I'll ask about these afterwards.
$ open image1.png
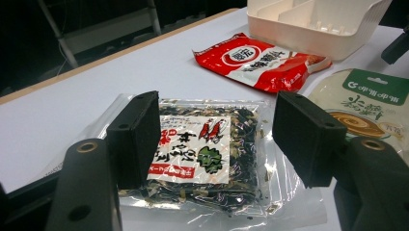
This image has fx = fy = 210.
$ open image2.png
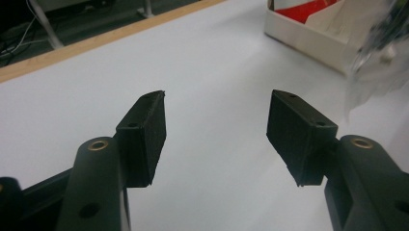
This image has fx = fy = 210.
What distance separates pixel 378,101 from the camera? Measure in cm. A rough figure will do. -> 31 centimeters
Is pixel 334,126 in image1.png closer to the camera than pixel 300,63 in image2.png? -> yes
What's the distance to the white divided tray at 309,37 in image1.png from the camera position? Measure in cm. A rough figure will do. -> 37 centimeters
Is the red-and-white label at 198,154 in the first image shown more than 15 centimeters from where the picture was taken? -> yes
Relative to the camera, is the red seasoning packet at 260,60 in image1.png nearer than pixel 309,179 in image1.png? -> no
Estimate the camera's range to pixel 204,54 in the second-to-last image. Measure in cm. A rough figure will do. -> 42 centimeters
